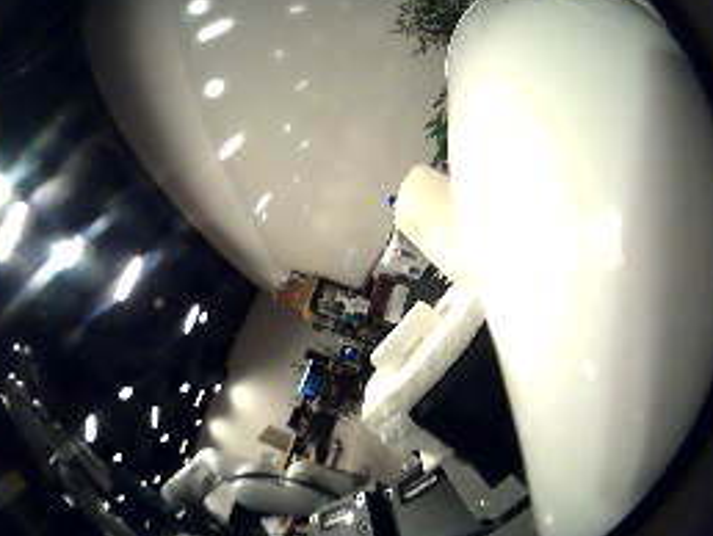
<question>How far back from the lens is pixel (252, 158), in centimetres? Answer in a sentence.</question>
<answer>Measured from the camera, pixel (252, 158) is 105.5cm away.</answer>
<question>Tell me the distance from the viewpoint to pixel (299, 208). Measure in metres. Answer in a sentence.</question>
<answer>Pixel (299, 208) sits 1.360m from the camera.</answer>
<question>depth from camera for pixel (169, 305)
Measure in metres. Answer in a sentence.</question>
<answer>The camera sees pixel (169, 305) at a depth of 3.168m.</answer>
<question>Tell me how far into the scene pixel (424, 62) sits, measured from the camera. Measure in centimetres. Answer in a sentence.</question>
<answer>The z-distance from the camera to pixel (424, 62) is 42.4cm.</answer>
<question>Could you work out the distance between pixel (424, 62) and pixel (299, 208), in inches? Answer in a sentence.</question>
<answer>The estimated distance from pixel (299, 208) to pixel (424, 62) is 44.4in.</answer>
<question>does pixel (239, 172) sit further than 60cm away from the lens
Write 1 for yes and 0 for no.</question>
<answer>1</answer>
